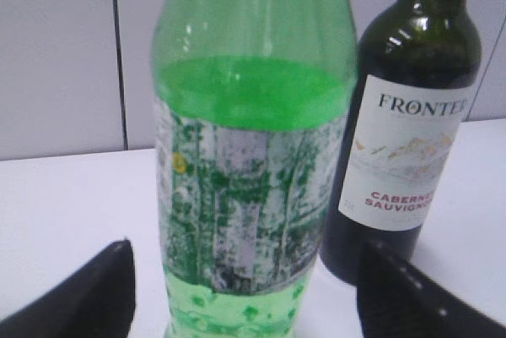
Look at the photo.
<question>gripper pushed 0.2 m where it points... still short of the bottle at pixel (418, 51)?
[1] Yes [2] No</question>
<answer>2</answer>
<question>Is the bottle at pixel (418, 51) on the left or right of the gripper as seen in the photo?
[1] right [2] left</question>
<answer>1</answer>
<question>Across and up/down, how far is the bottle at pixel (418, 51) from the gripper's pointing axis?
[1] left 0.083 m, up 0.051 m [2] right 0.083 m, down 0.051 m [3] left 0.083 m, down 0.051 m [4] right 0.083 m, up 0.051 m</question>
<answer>4</answer>
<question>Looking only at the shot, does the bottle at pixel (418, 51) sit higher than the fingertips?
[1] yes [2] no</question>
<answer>1</answer>
